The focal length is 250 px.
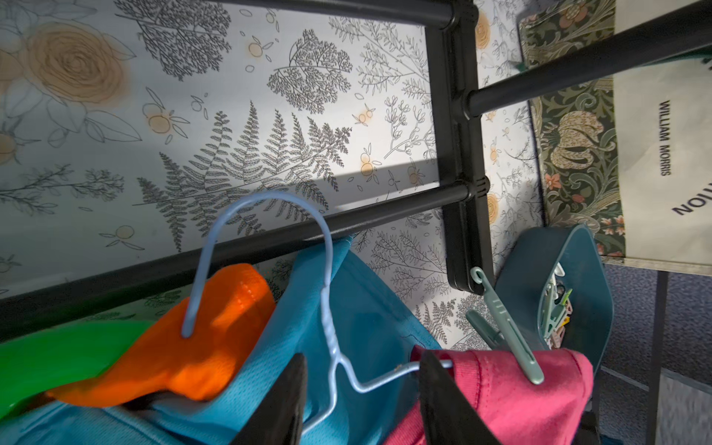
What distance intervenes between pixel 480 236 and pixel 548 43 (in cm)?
25.7

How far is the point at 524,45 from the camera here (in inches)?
12.96

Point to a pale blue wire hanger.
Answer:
(330, 338)

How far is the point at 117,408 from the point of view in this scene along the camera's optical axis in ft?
0.415

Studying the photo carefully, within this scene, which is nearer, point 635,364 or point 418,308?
point 418,308

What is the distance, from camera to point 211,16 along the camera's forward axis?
0.167 metres

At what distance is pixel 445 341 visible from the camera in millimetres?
312

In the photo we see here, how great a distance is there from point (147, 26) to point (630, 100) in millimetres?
447

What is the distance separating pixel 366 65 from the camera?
0.226 m

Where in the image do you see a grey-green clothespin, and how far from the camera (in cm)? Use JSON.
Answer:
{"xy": [508, 331], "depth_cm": 17.7}

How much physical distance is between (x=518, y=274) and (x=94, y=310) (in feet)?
1.304

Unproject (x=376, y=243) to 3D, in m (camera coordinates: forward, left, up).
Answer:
(0.248, -0.017, -0.021)

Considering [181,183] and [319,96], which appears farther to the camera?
[319,96]

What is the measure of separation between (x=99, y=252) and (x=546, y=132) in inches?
19.54

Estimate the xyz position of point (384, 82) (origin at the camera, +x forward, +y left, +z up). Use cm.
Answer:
(23.7, -2.4, 12.3)

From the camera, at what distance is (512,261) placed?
34.4 cm

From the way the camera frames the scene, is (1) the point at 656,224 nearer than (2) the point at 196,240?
No

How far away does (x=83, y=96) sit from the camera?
14.1cm

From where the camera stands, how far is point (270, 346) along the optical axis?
0.111 m
